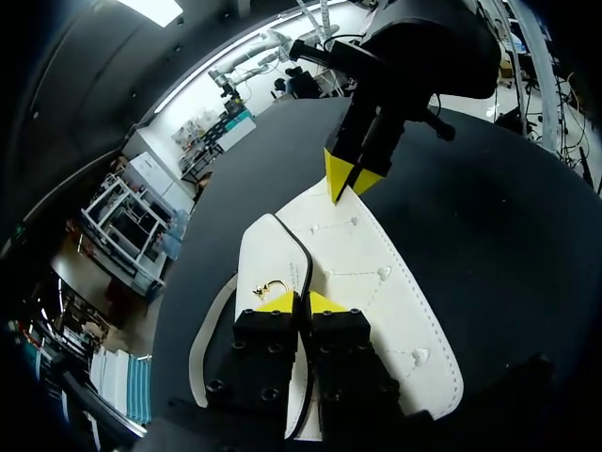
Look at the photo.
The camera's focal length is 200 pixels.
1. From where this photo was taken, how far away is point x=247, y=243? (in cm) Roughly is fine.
19 centimeters
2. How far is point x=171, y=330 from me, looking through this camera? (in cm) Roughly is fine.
27 centimeters
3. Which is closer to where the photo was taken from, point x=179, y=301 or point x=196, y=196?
point x=179, y=301
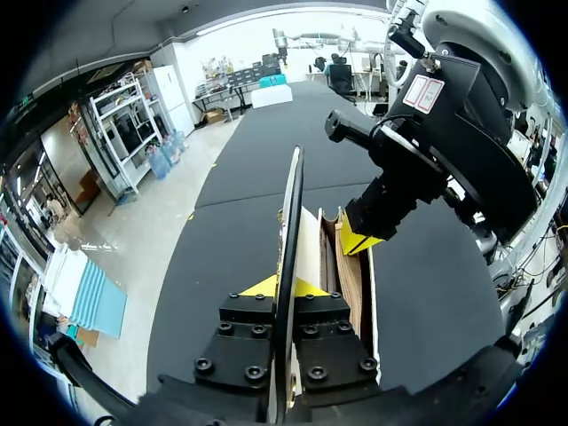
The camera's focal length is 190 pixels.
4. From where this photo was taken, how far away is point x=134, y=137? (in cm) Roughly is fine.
260 centimeters
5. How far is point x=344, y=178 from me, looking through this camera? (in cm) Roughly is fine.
47 centimeters
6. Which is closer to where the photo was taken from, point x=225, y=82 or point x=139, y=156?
point x=139, y=156
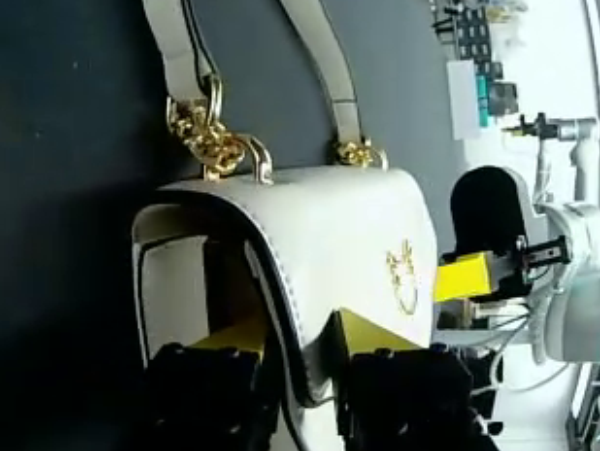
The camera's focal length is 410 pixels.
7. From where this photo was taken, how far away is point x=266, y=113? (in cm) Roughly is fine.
19 centimeters
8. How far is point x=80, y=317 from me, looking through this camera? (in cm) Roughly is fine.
10 centimeters
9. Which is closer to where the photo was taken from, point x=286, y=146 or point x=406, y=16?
point x=286, y=146
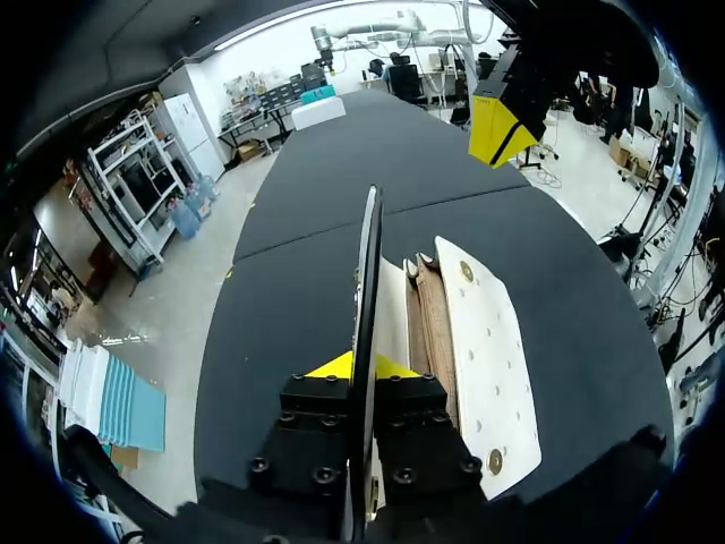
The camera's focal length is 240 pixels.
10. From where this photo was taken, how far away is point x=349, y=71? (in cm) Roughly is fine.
379 centimeters
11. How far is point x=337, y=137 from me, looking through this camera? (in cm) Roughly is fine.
87 centimeters
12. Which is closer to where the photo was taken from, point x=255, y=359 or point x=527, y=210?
point x=255, y=359
